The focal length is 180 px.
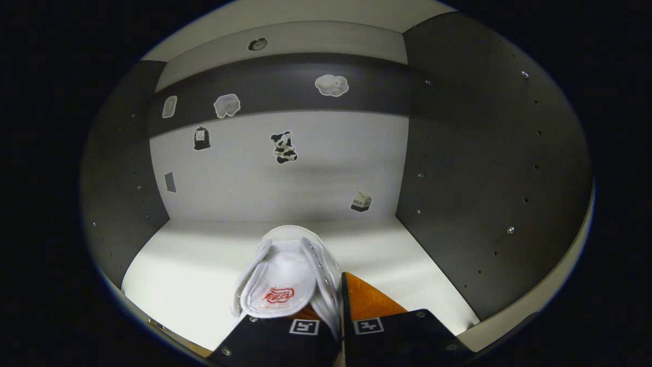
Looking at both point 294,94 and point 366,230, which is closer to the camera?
point 294,94

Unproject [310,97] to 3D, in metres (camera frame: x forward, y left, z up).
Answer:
(0.225, 0.024, 0.143)

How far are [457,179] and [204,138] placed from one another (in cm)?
36.9

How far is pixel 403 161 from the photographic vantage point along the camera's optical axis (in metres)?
0.279

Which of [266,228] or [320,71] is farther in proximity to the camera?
[266,228]

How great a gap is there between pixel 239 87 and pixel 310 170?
0.195 m

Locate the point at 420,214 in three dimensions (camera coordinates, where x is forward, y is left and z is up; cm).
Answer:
(23.6, -14.6, -5.4)

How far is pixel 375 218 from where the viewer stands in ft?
1.048

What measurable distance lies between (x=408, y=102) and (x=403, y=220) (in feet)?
0.781

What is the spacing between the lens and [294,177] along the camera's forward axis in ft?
0.897

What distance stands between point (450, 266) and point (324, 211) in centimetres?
23.0

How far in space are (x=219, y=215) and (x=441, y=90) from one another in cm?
43.0

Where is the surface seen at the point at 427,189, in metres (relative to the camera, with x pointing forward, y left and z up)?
(0.217, -0.145, -0.008)

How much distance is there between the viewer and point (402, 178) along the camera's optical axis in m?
0.292

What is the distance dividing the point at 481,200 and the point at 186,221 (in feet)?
1.627

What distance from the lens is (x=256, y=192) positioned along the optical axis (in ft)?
0.908

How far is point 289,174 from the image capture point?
27.1 cm

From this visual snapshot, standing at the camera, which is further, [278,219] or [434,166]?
[278,219]

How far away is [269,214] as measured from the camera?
11.67 inches

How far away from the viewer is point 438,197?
19.3cm

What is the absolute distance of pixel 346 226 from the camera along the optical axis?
0.975 feet
